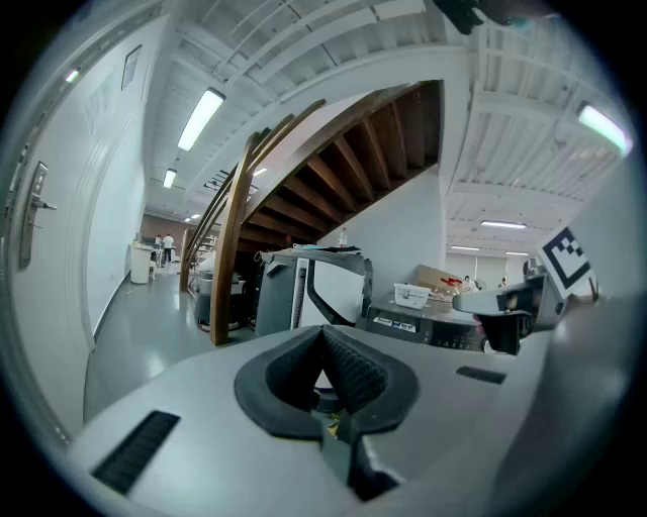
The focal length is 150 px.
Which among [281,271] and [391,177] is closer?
[281,271]

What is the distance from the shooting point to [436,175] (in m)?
1.69

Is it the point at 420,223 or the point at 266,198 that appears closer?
the point at 266,198

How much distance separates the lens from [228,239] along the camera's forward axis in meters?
1.32

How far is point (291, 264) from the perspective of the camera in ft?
2.95

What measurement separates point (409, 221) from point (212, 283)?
2.40 m

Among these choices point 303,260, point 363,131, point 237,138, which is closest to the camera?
point 303,260

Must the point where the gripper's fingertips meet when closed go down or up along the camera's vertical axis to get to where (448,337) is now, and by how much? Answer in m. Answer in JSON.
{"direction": "down", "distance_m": 0.234}

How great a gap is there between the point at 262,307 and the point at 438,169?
8.543 feet

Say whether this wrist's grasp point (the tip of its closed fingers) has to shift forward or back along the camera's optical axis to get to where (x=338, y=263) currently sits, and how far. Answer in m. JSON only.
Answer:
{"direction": "forward", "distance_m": 0.733}

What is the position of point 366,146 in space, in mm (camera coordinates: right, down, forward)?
(409, -1000, 1202)

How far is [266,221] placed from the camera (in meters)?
1.60

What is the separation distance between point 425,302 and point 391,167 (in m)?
1.72

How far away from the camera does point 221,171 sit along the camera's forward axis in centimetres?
229.7

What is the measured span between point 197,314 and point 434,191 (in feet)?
11.18

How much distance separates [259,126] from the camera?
1346 millimetres

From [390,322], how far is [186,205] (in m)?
5.16

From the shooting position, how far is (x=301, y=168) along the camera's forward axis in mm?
1108

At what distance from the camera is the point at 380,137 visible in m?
1.19

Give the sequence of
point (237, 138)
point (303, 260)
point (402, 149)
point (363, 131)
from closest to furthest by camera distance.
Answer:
point (303, 260) < point (363, 131) < point (402, 149) < point (237, 138)

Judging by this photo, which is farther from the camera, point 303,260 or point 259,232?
point 259,232

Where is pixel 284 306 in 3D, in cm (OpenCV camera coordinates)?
(-22.7, 31.2, 87.7)

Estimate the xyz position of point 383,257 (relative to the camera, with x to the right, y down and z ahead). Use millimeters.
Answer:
(810, 41, 1920)

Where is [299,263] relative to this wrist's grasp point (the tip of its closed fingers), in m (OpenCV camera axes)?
(-0.140, -0.005, 0.774)

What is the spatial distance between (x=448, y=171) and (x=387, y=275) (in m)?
1.65

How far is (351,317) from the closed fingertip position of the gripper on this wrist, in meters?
0.79

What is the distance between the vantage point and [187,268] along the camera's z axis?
2.43m
